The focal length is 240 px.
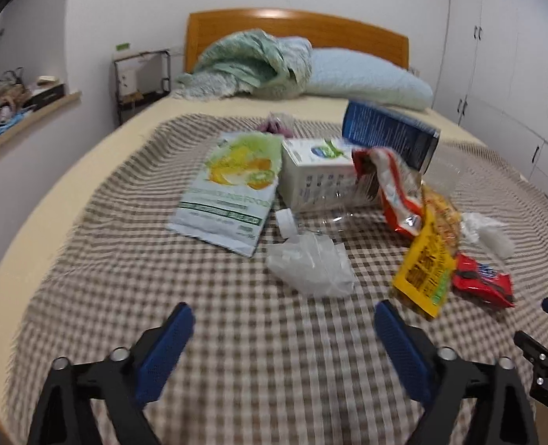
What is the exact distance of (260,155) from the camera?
0.948ft

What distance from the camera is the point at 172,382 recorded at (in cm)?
13.8

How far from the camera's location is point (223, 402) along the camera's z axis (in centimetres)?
13.1

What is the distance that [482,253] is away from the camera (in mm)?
256

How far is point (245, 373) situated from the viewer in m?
0.150

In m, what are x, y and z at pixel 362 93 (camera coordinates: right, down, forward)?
(0.451, -0.682, 1.078)

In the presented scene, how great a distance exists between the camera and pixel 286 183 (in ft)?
0.937

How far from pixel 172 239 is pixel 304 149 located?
0.184m

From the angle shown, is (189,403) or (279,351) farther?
(279,351)

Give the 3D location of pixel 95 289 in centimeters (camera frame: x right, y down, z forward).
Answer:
(-18.5, 6.4, 19.2)

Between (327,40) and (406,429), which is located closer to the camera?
(406,429)

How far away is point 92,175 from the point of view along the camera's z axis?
0.394 metres

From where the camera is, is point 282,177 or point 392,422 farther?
point 282,177

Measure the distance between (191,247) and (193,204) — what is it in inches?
2.31

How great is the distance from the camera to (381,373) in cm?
14.6

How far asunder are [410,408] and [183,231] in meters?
0.283

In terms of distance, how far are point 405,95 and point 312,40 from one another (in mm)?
839
